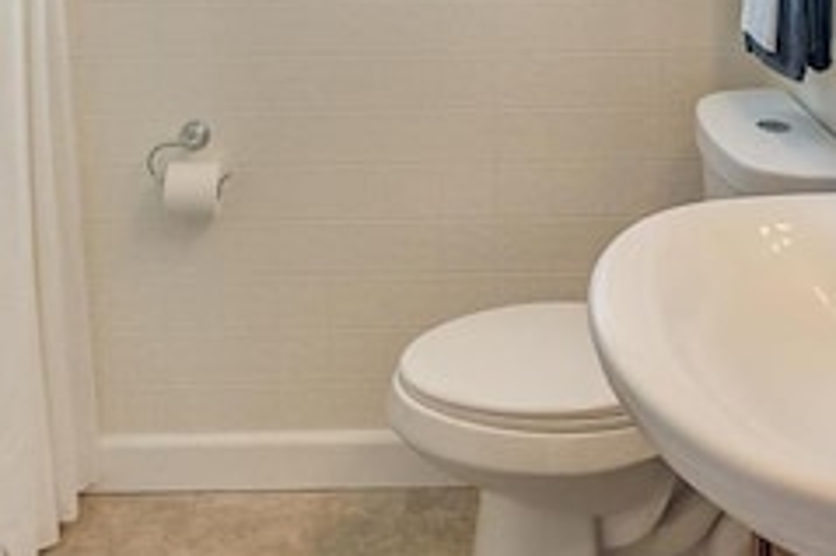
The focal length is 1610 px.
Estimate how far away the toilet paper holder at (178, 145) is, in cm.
303.1
